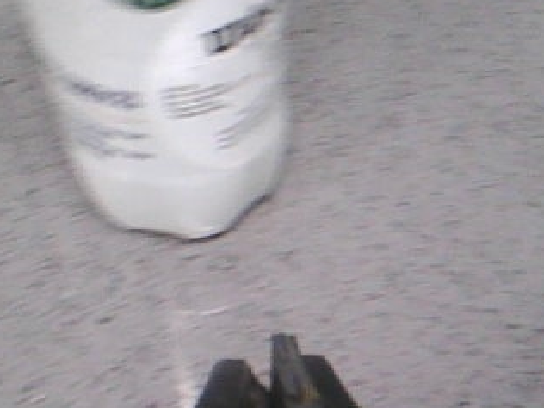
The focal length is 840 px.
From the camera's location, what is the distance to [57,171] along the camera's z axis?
12.25 inches

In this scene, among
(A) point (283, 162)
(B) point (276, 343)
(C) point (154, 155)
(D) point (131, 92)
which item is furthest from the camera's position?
(A) point (283, 162)

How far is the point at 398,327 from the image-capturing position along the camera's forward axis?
10.59 inches

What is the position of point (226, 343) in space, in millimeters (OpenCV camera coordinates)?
(-14, 44, 266)

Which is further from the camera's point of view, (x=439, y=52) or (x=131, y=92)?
(x=439, y=52)

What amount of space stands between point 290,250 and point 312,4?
13.3 cm

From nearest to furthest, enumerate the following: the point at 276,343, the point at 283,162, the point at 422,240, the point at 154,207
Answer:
1. the point at 276,343
2. the point at 154,207
3. the point at 422,240
4. the point at 283,162

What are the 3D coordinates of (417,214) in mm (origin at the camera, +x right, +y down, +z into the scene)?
(51, 4, 297)

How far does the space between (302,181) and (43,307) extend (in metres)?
0.10

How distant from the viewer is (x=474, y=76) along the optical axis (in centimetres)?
34.1

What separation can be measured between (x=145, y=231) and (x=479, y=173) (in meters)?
0.12

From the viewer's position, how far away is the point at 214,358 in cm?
26.2

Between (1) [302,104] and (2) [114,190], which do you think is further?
(1) [302,104]

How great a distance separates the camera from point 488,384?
256 millimetres

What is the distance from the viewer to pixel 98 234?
293 mm

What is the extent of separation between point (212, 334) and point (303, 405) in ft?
0.55

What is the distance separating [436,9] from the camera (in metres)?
0.37

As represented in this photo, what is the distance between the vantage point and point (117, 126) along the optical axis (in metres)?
0.24

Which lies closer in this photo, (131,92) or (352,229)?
(131,92)

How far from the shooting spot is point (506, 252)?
28.7cm

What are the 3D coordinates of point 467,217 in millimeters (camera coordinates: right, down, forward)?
(69, 5, 297)

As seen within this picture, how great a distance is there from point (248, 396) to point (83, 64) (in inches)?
5.33

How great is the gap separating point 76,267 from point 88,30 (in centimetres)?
10.1
